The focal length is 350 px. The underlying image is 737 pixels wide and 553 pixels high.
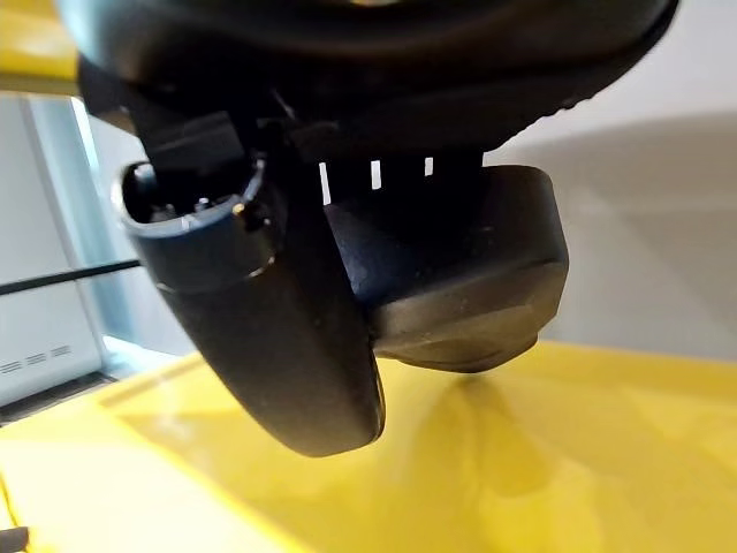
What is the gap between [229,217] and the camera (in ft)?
0.190

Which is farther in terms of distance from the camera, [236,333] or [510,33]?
[236,333]

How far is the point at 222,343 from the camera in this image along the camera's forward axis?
0.070 meters

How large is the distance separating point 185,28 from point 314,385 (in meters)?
0.067

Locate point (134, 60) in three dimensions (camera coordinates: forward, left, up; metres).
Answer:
(0.051, 0.034, 0.033)

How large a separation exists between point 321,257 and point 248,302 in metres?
0.019

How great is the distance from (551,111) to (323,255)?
2.00 inches

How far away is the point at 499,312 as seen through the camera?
87mm

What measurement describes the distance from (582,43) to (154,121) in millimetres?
66

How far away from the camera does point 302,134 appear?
0.206 feet

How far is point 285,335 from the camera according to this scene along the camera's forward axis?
71mm

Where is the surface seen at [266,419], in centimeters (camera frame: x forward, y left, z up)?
(8.5, 2.5, -3.2)

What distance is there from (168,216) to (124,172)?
0.040 ft

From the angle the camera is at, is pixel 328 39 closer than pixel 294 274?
Yes

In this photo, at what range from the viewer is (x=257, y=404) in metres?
0.081

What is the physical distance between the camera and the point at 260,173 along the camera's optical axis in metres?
0.061

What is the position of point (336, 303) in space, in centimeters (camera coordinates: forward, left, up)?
(7.9, 0.7, -0.4)

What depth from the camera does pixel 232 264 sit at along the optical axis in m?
0.062

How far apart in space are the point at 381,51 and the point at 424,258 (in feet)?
0.155

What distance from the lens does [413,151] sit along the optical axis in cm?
7.0

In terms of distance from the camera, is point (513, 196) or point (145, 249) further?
point (513, 196)
